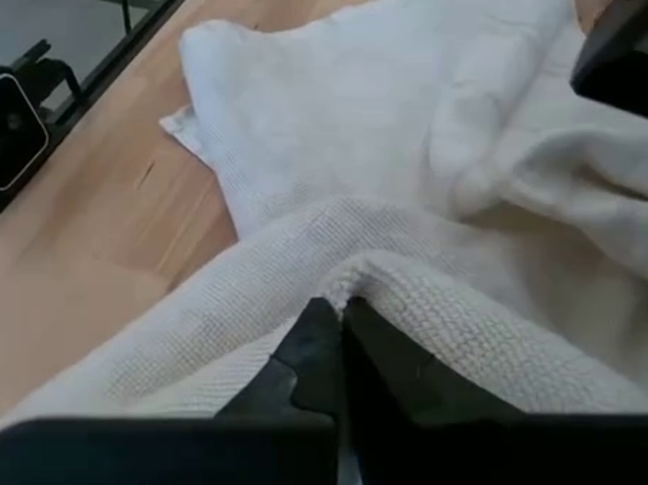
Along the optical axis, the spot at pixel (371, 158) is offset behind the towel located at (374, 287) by 145 mm.
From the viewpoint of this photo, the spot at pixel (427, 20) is 321 mm away.
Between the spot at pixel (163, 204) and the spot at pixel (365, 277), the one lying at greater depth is the spot at pixel (163, 204).
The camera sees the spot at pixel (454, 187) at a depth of 216 mm.
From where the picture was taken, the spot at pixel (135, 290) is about 194 mm away.
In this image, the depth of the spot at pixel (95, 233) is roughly 210 mm.
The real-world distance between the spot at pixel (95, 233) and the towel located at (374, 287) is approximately 161 mm.
